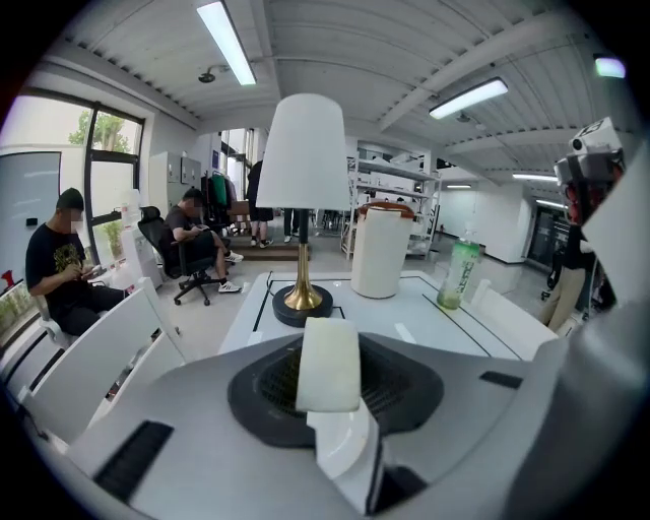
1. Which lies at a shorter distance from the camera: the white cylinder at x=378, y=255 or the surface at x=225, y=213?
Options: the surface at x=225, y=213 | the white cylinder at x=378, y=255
the white cylinder at x=378, y=255
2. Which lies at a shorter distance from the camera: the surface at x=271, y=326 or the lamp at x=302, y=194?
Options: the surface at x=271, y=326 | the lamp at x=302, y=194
the lamp at x=302, y=194
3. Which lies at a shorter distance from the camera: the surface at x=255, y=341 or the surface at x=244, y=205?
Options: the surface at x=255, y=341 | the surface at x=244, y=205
the surface at x=255, y=341
